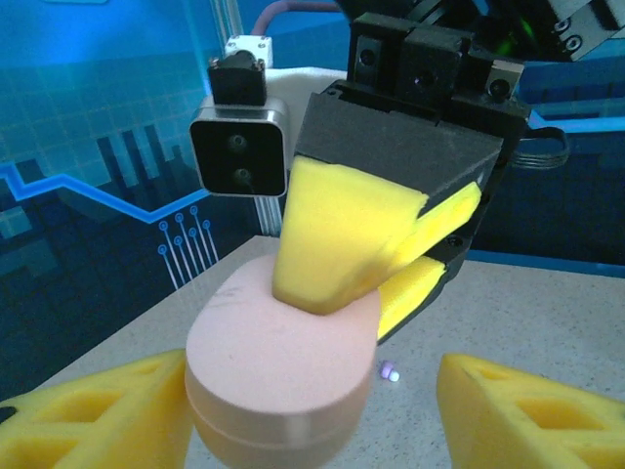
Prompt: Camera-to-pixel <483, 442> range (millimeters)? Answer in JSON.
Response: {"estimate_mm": 69}

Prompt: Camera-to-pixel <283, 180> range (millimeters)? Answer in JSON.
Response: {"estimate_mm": 180}

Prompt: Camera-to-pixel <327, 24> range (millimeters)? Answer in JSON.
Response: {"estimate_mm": 656}

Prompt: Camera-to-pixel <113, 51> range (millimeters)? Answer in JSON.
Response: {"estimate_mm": 581}

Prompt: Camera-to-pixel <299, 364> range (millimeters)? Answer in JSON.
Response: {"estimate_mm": 70}

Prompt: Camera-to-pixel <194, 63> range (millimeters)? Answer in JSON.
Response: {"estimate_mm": 710}

